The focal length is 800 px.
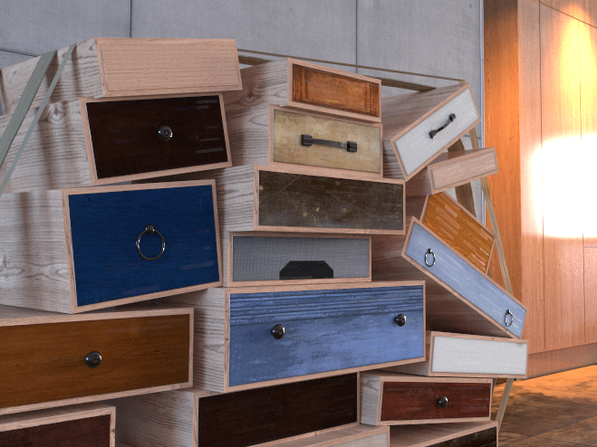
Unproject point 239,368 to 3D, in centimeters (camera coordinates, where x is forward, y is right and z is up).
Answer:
(183, -13, -32)

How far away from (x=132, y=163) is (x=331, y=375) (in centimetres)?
72

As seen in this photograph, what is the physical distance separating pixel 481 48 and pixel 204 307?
2434 mm

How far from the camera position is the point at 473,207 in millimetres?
2656

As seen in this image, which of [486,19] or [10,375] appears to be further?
[486,19]

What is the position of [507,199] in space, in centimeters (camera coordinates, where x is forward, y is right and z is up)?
(493, 131, 15)

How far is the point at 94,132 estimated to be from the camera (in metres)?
1.68

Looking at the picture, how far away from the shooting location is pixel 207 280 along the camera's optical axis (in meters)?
1.85

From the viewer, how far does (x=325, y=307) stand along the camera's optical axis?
6.60 ft

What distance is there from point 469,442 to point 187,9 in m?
1.64

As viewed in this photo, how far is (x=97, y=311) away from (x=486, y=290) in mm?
1268

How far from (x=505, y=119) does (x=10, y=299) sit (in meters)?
3.75

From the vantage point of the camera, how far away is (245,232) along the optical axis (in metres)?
1.91

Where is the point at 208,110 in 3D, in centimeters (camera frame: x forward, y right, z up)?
(187, -20, 26)

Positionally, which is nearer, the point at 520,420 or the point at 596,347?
the point at 520,420

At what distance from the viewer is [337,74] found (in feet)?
6.58

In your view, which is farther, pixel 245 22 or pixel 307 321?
pixel 245 22

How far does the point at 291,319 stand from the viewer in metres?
1.94

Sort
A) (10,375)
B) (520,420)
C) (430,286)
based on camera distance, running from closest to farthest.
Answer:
(10,375)
(430,286)
(520,420)

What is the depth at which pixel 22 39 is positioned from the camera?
7.53ft

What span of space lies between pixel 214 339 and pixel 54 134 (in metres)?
0.56

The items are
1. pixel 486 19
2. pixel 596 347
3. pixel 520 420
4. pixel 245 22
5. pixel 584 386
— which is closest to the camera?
pixel 245 22

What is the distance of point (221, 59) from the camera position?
185 centimetres
